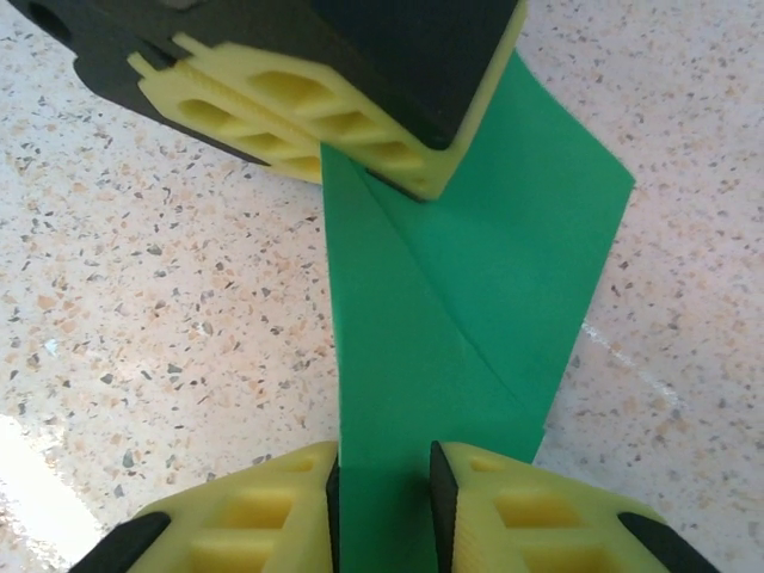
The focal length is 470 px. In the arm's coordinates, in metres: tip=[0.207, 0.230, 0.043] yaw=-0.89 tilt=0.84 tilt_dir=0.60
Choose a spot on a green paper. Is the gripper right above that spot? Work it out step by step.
Green paper: pixel (478, 263)
Spot straight below the gripper: (385, 466)
Offset right in the picture ≈ 0.029 m
Offset up in the picture ≈ 0.059 m
Picture right, in the arm's axes = (cos(yaw), sin(yaw)) = (cos(-0.89), sin(-0.89)) = (0.629, -0.777)
Picture up, in the arm's axes = (-sin(yaw), cos(yaw)) = (0.777, 0.629)
Move = offset right × picture right + offset up × picture up = 0.029 × (0.629, -0.777) + 0.059 × (0.777, 0.629) = (0.064, 0.015) m
New position = tip + move = (0.207, 0.230) + (0.064, 0.015) = (0.271, 0.245) m
Distance to move = √(0.064² + 0.015²) = 0.066 m
Lined up (within 0.02 m)? 0.066 ≥ 0.02, so no
